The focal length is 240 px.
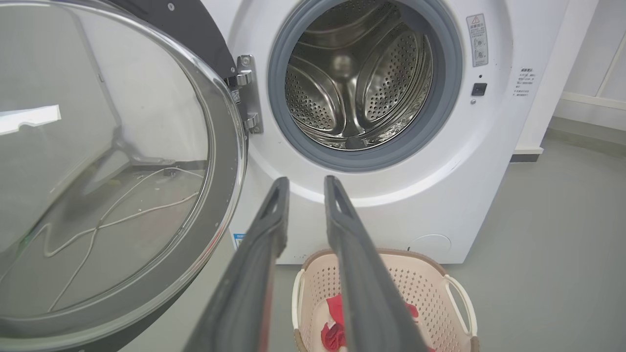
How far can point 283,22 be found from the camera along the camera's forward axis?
0.383 meters

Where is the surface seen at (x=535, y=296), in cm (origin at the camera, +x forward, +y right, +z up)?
(56.6, 55.9, -31.5)

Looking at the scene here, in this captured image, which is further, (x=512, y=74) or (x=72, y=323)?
(x=512, y=74)

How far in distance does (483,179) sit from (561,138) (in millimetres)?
1344

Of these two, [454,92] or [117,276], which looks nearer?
[117,276]

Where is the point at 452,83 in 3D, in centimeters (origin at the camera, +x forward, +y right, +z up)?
(41.5, 24.9, 15.2)

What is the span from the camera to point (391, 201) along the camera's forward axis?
52.4 centimetres

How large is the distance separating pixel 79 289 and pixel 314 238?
0.435 m

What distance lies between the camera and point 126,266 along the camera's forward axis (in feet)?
0.906

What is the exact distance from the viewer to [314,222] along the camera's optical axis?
562 mm

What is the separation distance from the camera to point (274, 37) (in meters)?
0.394

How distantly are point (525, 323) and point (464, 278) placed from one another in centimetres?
14.8

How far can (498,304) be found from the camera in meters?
0.556

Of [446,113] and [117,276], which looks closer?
[117,276]

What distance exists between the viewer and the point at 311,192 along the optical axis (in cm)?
53.4

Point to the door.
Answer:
[230, 161]

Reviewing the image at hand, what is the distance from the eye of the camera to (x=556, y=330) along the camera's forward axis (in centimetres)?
49.1

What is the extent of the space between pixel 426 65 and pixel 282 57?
0.263m
